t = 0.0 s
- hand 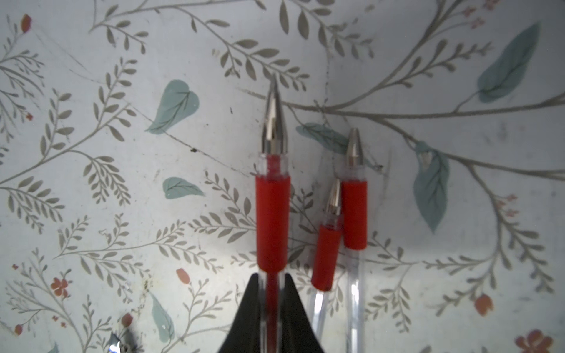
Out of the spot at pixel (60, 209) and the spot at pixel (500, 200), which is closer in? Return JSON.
{"estimate": "spot at pixel (500, 200)"}
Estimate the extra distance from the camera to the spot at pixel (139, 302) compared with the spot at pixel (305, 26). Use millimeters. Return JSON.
{"estimate_mm": 32}
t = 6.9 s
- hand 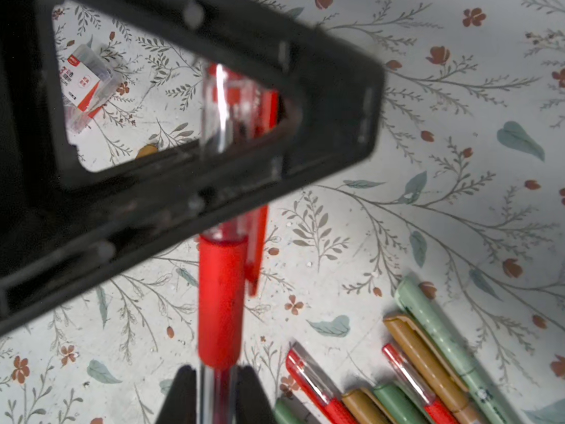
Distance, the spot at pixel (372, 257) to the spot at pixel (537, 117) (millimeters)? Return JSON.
{"estimate_mm": 146}
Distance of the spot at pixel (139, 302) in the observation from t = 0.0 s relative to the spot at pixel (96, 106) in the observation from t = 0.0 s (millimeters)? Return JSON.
{"estimate_mm": 108}
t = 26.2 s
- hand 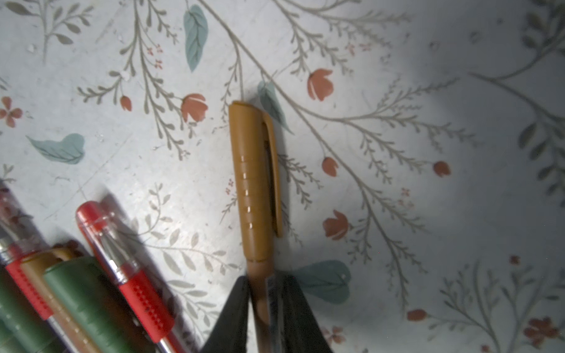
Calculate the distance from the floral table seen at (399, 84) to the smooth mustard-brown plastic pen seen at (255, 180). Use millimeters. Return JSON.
{"estimate_mm": 67}
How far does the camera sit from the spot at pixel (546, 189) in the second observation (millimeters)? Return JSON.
{"estimate_mm": 264}
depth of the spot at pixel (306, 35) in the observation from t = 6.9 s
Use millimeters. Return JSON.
{"estimate_mm": 50}
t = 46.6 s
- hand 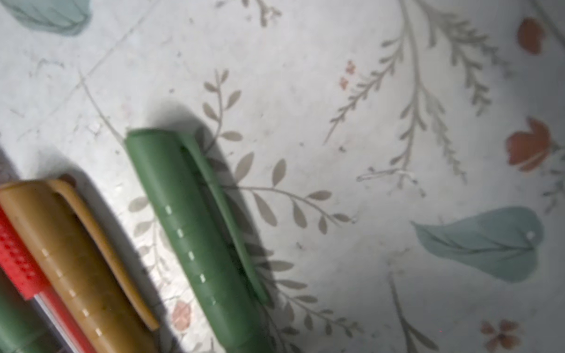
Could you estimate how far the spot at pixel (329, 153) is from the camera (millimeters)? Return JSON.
{"estimate_mm": 86}
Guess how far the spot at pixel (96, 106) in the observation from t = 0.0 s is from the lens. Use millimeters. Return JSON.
{"estimate_mm": 105}
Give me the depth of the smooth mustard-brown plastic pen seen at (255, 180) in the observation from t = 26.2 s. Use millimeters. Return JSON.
{"estimate_mm": 80}
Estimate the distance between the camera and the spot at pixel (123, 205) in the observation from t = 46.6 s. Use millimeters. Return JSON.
{"estimate_mm": 90}
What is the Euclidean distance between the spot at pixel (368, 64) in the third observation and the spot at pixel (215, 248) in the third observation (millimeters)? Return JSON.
{"estimate_mm": 97}
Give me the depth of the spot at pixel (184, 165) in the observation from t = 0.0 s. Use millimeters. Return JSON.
{"estimate_mm": 104}
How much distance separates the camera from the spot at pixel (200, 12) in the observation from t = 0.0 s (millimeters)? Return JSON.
{"estimate_mm": 92}
